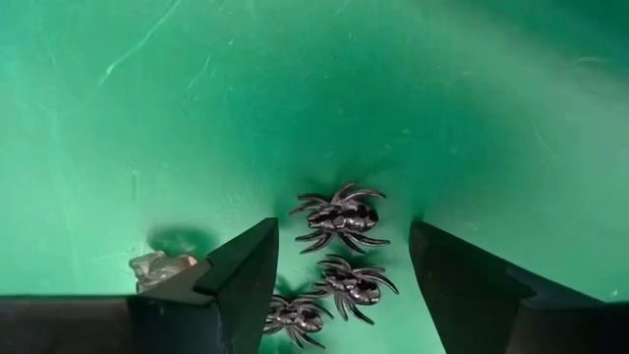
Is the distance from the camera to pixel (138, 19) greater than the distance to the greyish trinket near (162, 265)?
No

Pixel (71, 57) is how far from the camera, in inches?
It's 3.4 inches away.

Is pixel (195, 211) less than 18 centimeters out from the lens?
Yes

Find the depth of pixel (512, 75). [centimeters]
I'd estimate 7.0 centimeters.

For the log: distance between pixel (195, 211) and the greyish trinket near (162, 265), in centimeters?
My estimate is 2.6 centimeters.

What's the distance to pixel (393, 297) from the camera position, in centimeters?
That's 10.3 centimeters.

